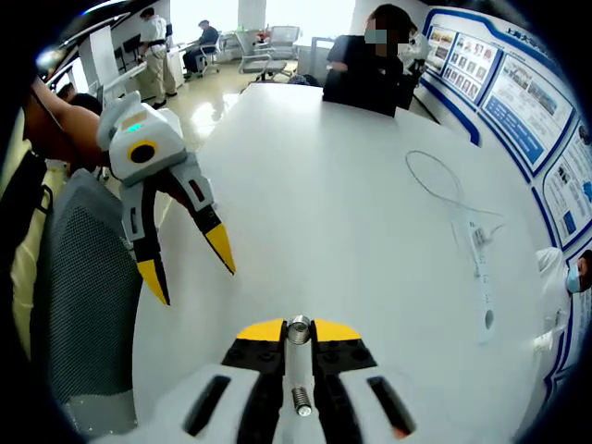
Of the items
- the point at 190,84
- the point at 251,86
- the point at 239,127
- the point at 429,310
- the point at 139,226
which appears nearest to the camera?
the point at 139,226

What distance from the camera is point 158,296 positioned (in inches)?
5.85

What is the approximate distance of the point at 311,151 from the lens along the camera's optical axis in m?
0.348

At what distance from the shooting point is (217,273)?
8.83 inches

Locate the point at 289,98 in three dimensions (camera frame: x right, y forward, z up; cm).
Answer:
(-2.9, 46.3, 36.7)

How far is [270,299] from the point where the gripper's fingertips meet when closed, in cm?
10.1

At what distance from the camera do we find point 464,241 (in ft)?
0.934

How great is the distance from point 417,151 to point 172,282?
57.3 centimetres

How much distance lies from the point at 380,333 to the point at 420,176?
330mm

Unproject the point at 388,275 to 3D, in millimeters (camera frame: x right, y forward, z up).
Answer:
(121, 243, -64)

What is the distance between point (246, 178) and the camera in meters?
0.302

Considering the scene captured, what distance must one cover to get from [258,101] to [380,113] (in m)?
0.361

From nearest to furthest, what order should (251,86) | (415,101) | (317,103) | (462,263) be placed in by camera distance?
(462,263), (317,103), (251,86), (415,101)

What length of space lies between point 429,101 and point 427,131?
10.668 ft

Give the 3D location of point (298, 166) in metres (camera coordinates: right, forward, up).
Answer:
(-0.002, 0.324, 0.107)

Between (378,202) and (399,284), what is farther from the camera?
(378,202)

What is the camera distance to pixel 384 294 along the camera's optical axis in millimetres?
229

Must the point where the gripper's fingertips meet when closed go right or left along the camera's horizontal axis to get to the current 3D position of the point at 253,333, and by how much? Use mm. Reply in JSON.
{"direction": "left", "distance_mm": 26}

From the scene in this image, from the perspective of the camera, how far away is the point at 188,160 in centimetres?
16.9

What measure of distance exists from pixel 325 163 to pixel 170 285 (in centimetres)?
31.5

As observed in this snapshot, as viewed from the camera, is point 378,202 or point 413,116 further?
point 413,116

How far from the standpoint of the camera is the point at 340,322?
20.9 centimetres

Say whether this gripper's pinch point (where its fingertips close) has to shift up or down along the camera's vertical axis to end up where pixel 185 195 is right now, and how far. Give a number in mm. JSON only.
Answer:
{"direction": "up", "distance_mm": 94}

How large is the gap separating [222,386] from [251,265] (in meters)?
0.191

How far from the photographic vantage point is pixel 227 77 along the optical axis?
2.382 metres

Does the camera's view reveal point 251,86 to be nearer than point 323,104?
No

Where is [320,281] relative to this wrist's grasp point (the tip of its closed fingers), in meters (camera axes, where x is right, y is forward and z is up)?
(0.022, 0.107, -0.004)
